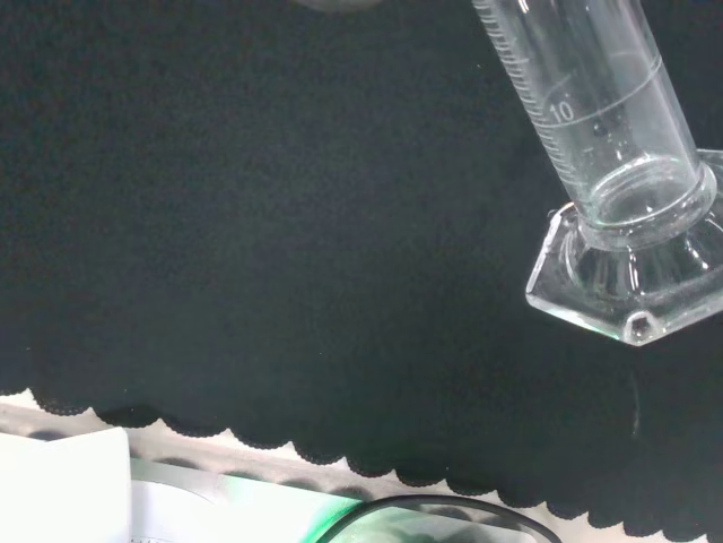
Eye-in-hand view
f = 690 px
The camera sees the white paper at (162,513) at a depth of 39.0 cm.
